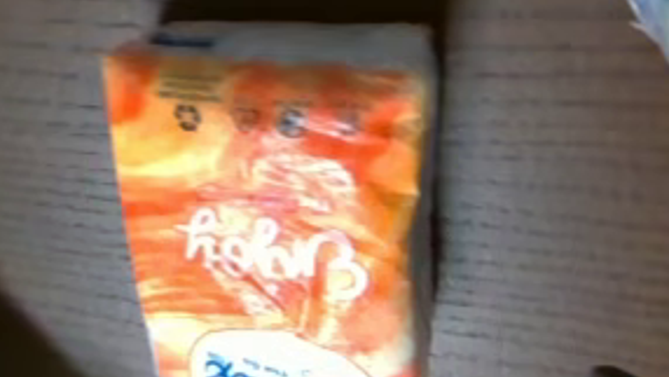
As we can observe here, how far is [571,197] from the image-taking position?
150mm

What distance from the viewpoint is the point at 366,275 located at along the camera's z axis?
128 millimetres

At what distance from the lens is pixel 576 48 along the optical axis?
0.450 feet

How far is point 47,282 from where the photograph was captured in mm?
178

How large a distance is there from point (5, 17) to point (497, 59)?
97 mm

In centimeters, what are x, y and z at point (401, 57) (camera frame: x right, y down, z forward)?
(1.0, -2.0, 12.2)

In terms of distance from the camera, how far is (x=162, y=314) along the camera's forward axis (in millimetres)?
143

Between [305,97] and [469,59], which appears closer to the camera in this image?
[305,97]

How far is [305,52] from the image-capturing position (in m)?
0.121

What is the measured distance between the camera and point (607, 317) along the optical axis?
161mm

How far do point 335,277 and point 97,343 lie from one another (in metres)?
0.086

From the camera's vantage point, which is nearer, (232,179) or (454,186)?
(232,179)

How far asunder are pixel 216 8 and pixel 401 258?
5.8cm

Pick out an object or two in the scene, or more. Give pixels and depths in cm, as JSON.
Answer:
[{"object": "orange pack", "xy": [272, 223], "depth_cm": 12.6}]

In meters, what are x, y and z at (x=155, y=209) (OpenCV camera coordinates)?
(-0.031, 0.004, 0.129)

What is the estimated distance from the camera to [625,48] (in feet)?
0.448

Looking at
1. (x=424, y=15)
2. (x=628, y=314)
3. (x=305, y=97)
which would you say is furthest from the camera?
(x=628, y=314)

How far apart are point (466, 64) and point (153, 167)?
2.30 inches
